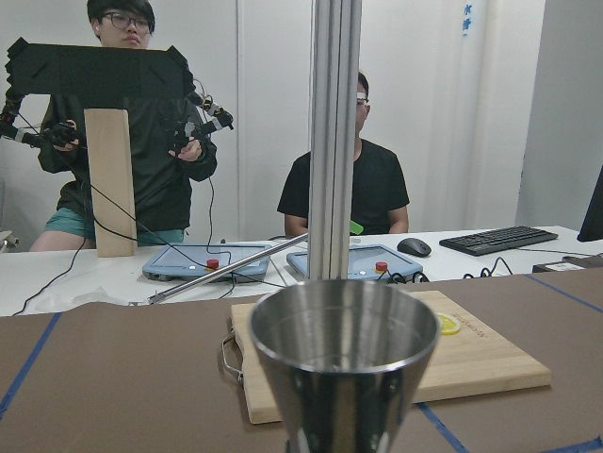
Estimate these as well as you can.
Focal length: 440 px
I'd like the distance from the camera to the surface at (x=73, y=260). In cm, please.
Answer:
Roughly 108.8 centimetres from the viewpoint.
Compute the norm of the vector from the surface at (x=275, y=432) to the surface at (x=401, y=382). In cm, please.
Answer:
Straight line: 32.9 centimetres.
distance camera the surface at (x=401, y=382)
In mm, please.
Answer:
Depth: 105 millimetres.
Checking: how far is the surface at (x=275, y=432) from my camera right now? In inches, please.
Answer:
That's 15.6 inches.
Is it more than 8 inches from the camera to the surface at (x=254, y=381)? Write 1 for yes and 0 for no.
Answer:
1
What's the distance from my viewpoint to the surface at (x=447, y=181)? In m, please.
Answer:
It's 2.745 metres away.
